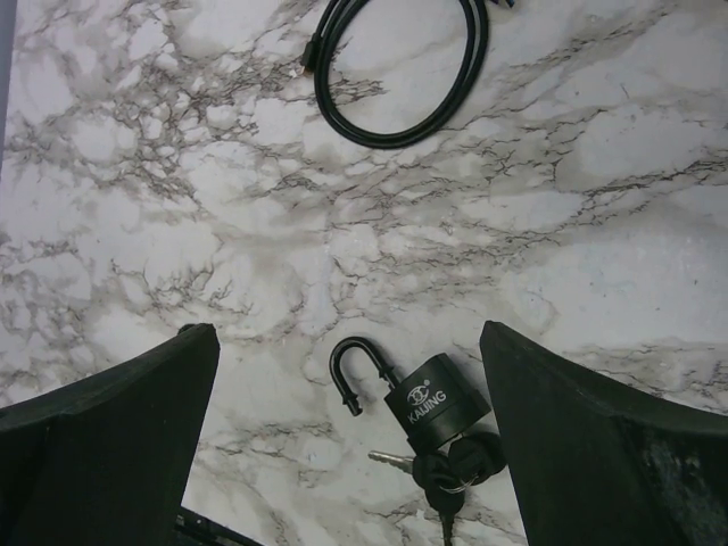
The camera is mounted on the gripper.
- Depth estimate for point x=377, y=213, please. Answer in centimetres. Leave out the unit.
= 33.6
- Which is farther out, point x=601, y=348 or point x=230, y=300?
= point x=230, y=300
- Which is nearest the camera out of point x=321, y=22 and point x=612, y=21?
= point x=612, y=21
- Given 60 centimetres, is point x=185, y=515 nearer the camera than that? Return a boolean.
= True
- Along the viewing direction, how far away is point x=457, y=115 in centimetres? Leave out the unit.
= 31.0
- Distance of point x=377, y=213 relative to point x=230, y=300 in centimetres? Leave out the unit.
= 15.9
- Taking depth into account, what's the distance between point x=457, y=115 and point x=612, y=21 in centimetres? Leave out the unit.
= 10.5
